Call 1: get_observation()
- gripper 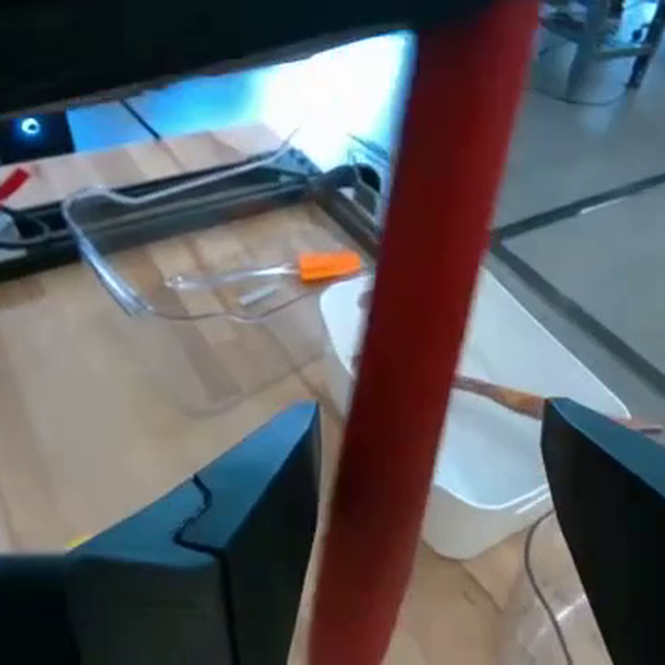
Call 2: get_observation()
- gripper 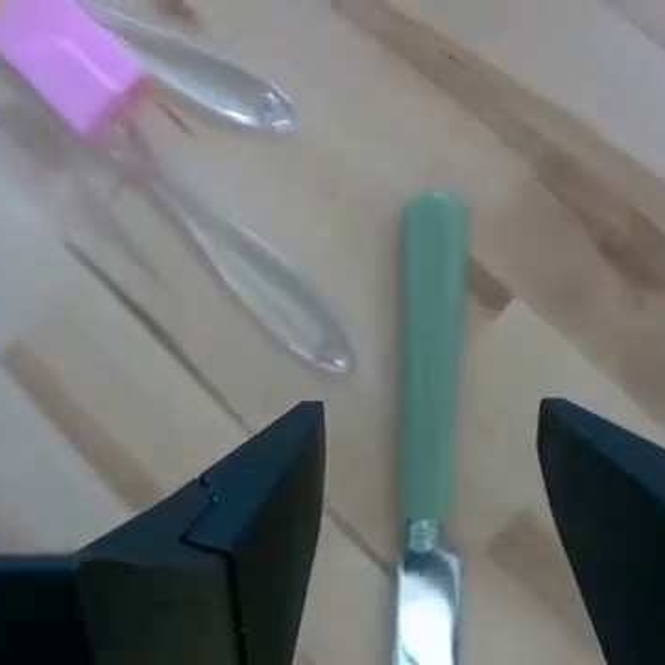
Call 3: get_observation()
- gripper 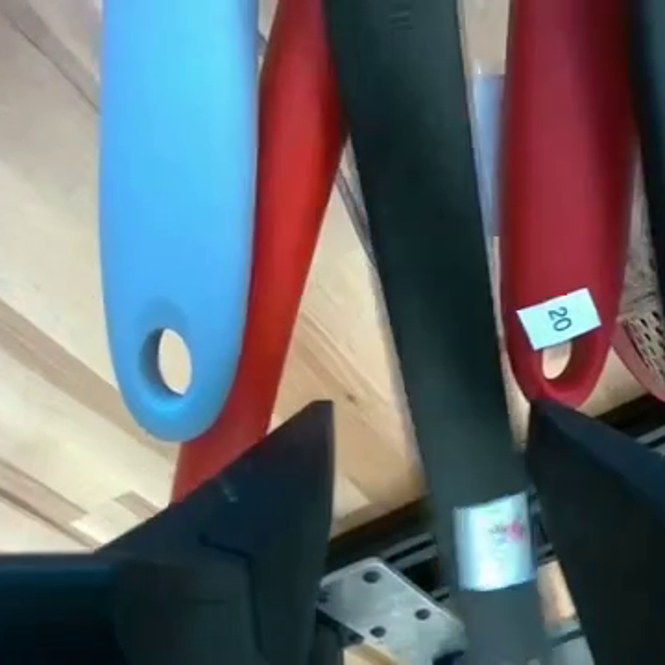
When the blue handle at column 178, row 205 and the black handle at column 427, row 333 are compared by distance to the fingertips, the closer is the black handle.
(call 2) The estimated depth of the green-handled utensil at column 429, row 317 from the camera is eighteen centimetres.
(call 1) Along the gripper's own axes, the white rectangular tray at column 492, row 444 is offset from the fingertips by seven centimetres to the right, eighteen centimetres down and twenty-eight centimetres forward.
